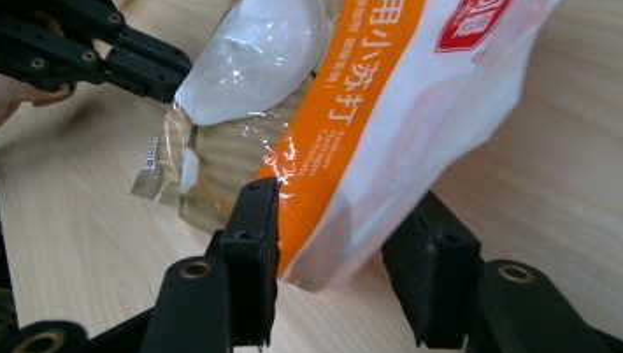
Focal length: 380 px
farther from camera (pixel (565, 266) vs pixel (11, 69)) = pixel (11, 69)
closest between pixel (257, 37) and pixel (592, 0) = pixel (592, 0)
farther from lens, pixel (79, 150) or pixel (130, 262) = pixel (79, 150)
